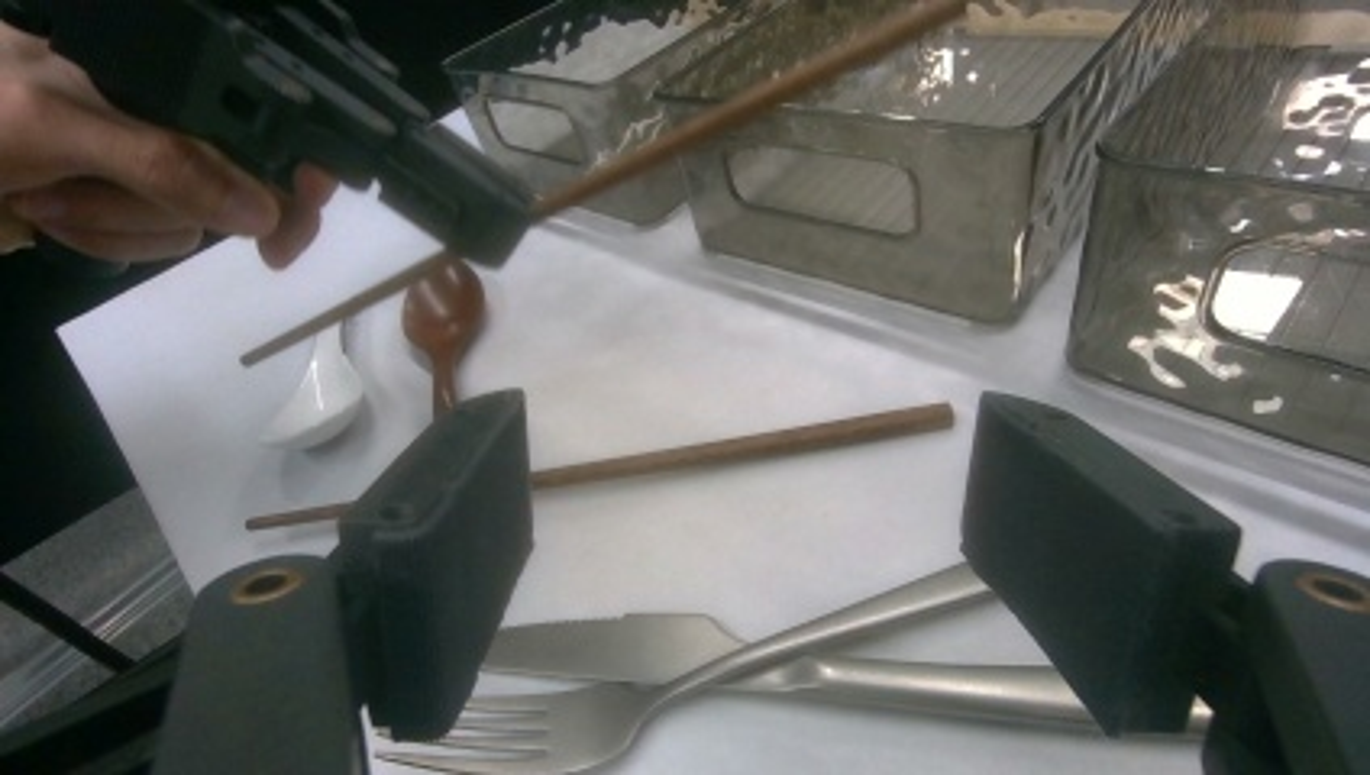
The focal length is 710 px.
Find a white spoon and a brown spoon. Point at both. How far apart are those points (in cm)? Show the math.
White spoon: at (315, 395), depth ~ 31.5 cm
Brown spoon: at (444, 318), depth ~ 32.1 cm
Difference across the image ~ 6.6 cm
Depth difference = 32.1 - 31.5 = 0.6 cm
Total distance = sqrt(difference across the image**2 + depth difference**2) = sqrt(6.6**2 + 0.6**2) = 6.6 cm
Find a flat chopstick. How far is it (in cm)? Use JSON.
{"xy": [712, 450], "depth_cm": 24.1}
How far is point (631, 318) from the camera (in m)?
0.312
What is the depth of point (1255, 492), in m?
0.186
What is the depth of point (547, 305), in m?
0.335
